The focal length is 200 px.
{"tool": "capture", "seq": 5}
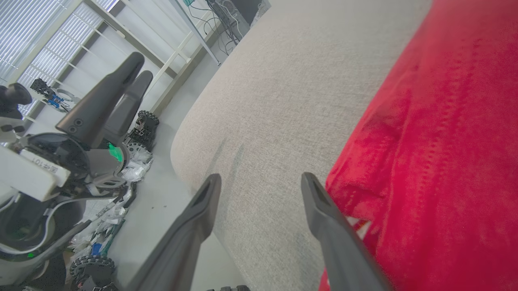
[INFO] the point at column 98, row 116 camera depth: 129 millimetres.
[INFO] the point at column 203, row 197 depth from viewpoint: 88 millimetres.
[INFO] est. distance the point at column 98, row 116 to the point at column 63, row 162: 35 millimetres.
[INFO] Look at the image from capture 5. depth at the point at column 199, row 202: 84 millimetres.
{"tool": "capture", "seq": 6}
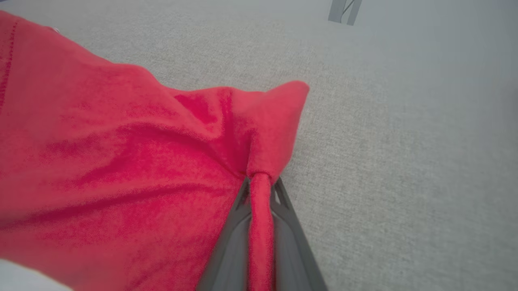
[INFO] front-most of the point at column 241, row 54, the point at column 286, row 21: The point at column 241, row 54.
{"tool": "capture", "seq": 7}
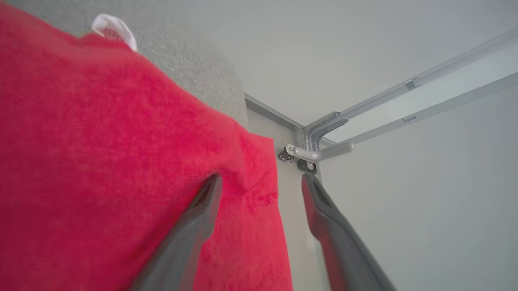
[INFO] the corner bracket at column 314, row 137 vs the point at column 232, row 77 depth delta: 601 millimetres.
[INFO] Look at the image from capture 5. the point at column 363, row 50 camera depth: 171 millimetres.
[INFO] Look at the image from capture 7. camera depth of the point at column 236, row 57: 528 millimetres.
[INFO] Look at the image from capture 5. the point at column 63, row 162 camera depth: 118 millimetres.
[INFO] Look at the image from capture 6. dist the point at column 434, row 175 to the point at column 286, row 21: 261 millimetres.
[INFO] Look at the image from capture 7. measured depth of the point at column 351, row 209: 657 millimetres.
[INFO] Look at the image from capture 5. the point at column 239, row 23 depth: 1385 millimetres.
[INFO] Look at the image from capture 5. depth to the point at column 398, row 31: 155 millimetres.
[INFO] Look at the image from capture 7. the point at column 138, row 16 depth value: 174 millimetres.
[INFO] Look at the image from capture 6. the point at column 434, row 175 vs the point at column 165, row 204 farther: The point at column 434, row 175.
